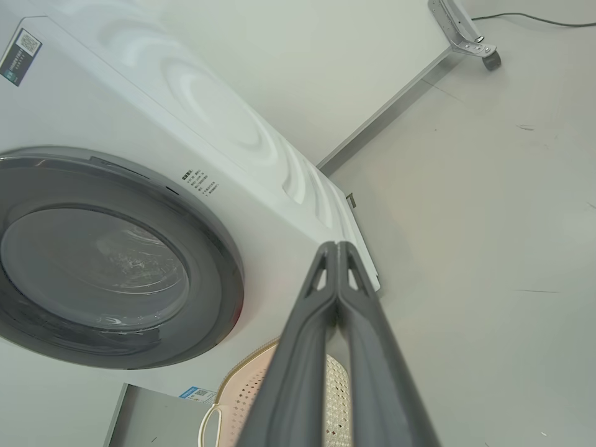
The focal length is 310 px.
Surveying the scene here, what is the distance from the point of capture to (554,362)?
0.360 m

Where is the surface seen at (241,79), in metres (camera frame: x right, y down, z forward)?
(-0.170, -0.434, 0.972)

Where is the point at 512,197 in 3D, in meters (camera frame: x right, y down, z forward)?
(0.416, -0.052, 0.559)

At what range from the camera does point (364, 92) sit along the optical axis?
101.0 cm

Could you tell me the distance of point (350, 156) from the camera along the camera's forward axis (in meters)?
1.193

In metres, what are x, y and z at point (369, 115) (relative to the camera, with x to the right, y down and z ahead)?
(0.244, -0.367, 1.053)

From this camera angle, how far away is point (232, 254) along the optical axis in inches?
19.66

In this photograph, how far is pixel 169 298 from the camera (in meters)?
0.593

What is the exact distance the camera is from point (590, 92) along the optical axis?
0.563m

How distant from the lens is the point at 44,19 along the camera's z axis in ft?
1.204

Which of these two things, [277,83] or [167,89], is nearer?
[167,89]

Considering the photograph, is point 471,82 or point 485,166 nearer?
point 485,166

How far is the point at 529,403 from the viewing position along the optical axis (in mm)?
353

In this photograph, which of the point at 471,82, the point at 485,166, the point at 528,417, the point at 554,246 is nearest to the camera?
the point at 528,417

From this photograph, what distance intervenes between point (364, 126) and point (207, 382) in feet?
3.048

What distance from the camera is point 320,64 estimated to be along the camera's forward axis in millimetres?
958

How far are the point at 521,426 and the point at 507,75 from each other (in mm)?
832

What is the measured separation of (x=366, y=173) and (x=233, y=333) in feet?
2.179

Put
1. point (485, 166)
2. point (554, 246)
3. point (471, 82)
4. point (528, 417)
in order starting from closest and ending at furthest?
point (528, 417) < point (554, 246) < point (485, 166) < point (471, 82)

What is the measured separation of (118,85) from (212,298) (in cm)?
33.4

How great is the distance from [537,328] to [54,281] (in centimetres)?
78.4

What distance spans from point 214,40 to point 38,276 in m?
0.741

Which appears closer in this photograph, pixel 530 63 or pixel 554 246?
pixel 554 246
